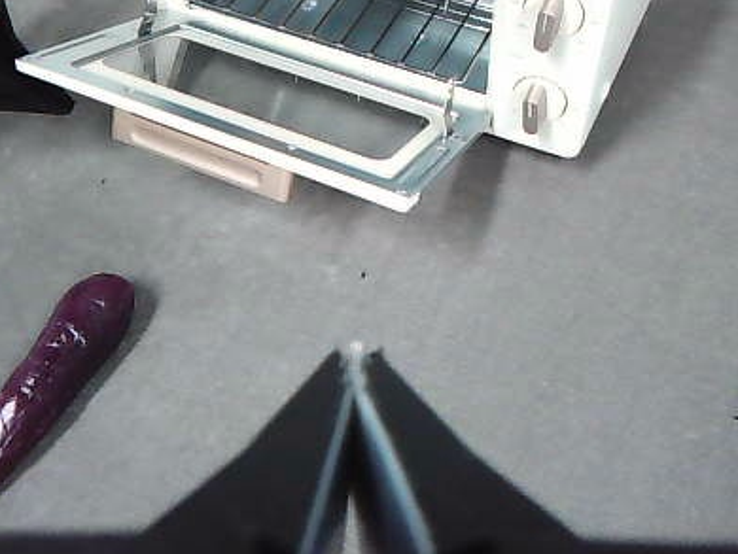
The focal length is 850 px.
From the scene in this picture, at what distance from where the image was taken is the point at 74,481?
20.60 inches

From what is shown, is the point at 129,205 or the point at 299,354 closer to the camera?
the point at 299,354

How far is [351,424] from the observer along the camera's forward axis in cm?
11.0

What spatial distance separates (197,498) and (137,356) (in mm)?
496

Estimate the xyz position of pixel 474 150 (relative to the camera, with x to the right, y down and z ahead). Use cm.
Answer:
(8.0, -9.7, 64.3)

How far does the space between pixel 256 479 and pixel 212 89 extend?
62.9 cm

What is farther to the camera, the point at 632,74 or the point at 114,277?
the point at 632,74

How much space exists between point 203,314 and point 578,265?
0.257 meters

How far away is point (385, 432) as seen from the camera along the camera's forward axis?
0.103m

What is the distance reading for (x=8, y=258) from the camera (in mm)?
608

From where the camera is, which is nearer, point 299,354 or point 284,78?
point 299,354

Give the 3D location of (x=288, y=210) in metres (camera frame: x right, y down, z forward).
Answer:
(-0.059, -0.048, 0.620)

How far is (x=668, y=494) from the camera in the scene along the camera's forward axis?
506 mm

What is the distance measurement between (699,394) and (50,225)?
1.499 feet

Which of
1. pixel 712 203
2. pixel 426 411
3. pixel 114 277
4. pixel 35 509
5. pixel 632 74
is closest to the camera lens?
pixel 426 411

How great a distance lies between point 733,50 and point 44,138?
0.557 m

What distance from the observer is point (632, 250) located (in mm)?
592

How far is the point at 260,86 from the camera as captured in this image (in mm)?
685

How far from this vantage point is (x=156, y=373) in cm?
55.7

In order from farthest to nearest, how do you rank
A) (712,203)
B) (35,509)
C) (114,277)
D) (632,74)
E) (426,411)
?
(632,74) > (712,203) > (114,277) > (35,509) > (426,411)

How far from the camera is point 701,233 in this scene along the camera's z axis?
1.958ft

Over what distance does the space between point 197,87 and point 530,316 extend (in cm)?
32.8

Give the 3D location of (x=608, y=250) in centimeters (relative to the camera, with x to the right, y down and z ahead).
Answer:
(16.5, -1.9, 59.2)
